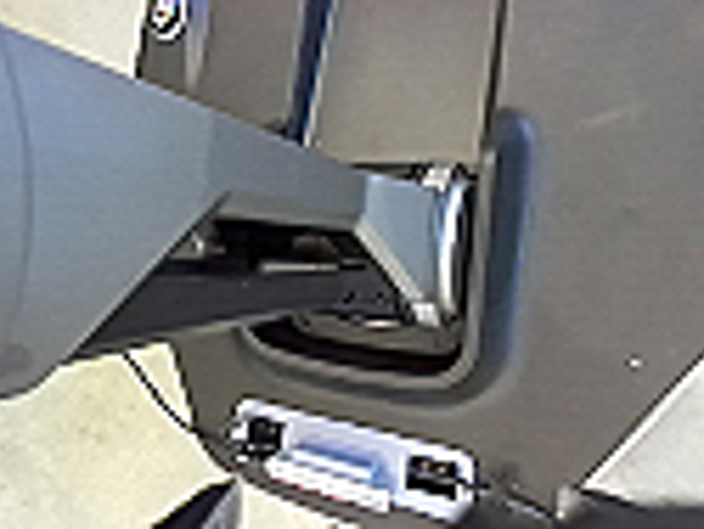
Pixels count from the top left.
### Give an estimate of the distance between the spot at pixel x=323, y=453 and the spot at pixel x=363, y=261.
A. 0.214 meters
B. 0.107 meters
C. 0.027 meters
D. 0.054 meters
A

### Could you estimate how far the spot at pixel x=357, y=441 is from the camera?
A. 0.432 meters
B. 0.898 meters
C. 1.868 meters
A

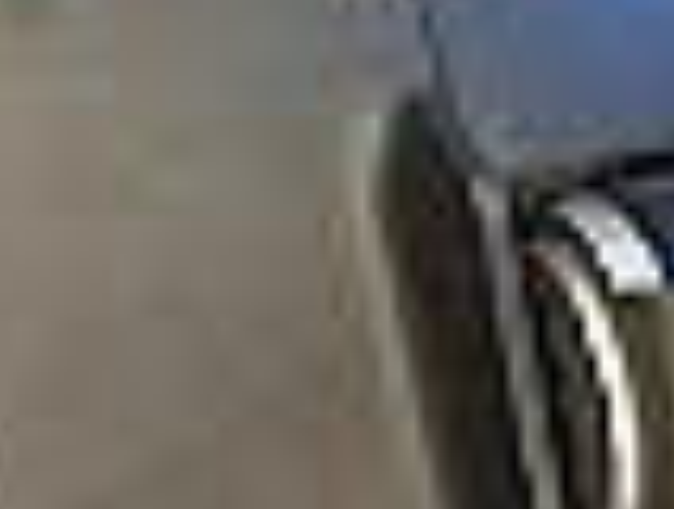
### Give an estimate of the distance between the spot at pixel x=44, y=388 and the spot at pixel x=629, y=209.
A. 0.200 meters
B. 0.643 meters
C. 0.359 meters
A

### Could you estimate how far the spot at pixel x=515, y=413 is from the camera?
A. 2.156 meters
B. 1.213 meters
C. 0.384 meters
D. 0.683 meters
C

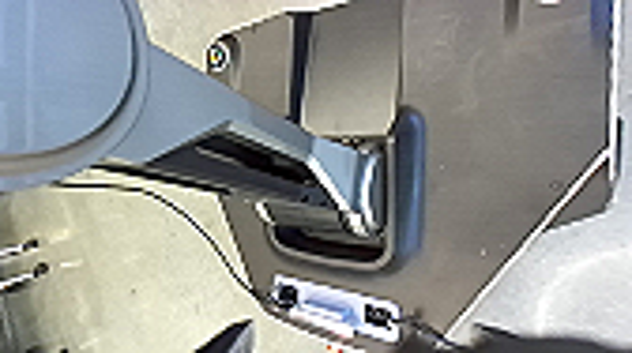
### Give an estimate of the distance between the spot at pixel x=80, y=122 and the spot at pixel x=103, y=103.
0.013 meters.

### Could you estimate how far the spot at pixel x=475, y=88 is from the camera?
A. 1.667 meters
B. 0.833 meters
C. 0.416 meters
C

